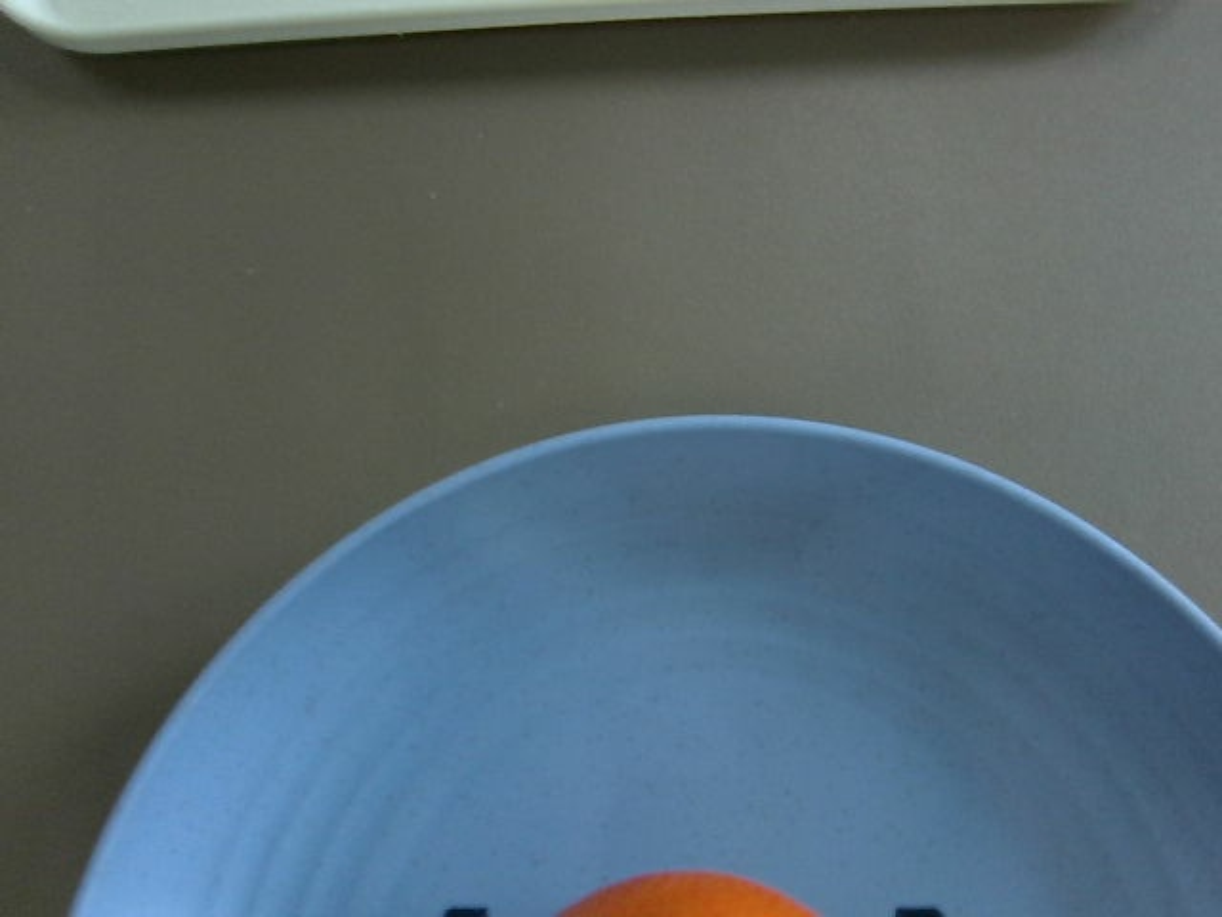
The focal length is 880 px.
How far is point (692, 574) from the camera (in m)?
0.177
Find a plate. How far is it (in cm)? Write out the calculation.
Position in the image: (816, 660)
Edge pixels: (648, 421), (648, 870)
Span in the image = 870 - 421 = 449 px
Actual span ≈ 8.6 cm
Distance from the camera = focal length × actual span / span in the image = 880 × 8.6 / 449 = 16.9 cm
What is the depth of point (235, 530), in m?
0.192
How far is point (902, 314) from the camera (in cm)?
19.9
